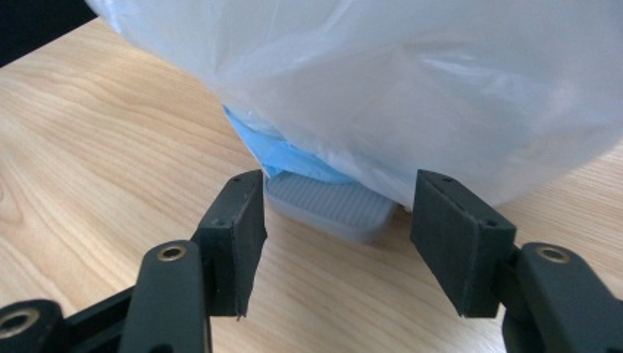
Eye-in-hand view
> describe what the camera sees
Two black gripper fingers are open on either side of a grey ribbed object with something blue behind it, beneath a cloudy white plastic bag on a light wood-grain surface.
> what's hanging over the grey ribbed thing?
a translucent white plastic bag
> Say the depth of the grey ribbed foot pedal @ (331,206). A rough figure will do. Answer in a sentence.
I'd estimate 154 millimeters.
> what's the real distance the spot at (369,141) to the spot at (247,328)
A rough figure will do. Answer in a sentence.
My estimate is 104 millimeters.
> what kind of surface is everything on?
It's a light wood-grain surface, probably a tabletop.
